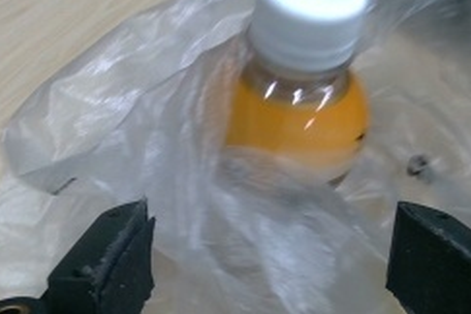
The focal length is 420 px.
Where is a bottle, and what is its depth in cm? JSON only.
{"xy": [299, 119], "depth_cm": 12.2}
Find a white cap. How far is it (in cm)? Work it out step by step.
Location: (313, 6)
Opposite edges: (252, 22), (363, 22)
Size in the image = 363 - 252 = 111 px
Actual size ≈ 2.8 cm
Distance = focal length * actual size / size in the image = 420 * 2.8 / 111 = 10.6 cm
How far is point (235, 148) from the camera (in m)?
0.135
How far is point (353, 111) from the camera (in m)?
0.129
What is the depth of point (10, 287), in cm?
22.6
